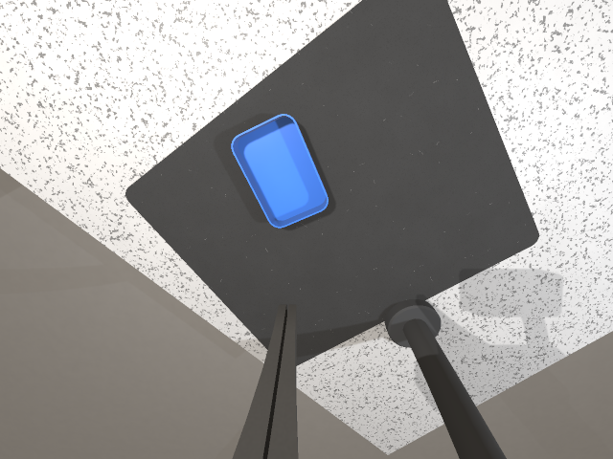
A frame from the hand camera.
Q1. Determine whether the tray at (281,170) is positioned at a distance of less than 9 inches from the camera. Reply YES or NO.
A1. NO

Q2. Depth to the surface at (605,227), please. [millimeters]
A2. 403 millimeters

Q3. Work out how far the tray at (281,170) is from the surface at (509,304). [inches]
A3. 18 inches

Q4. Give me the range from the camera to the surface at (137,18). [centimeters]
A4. 31 centimeters

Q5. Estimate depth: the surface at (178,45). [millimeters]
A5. 322 millimeters

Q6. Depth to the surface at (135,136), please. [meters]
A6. 0.36 meters

